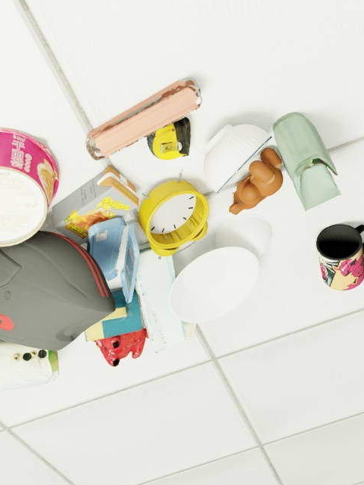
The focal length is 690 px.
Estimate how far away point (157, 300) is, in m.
1.20
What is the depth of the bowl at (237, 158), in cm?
103.8
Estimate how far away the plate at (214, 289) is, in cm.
121.7
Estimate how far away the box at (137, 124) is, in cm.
99.9
